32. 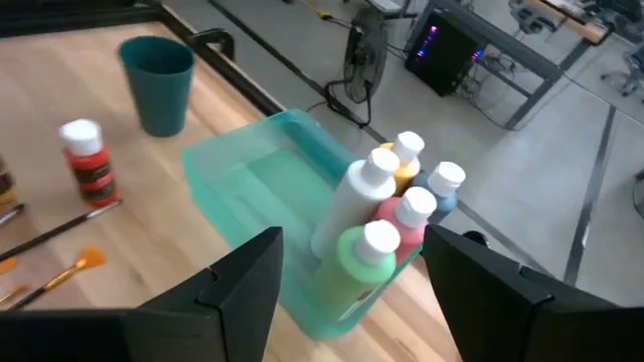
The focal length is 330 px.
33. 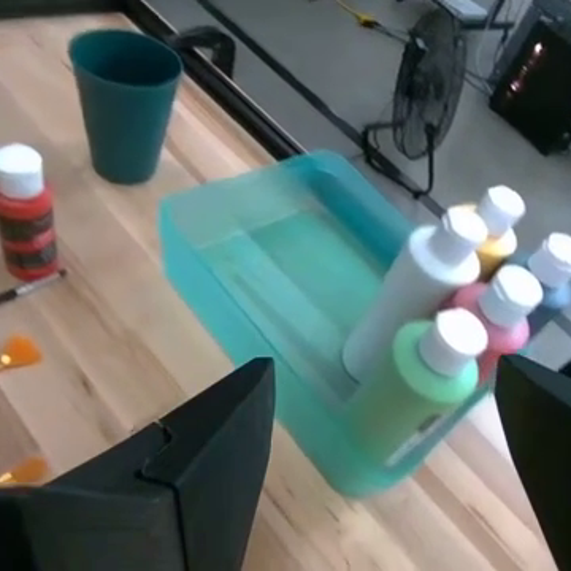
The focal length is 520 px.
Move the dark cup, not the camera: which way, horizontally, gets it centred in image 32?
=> right
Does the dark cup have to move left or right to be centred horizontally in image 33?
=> right
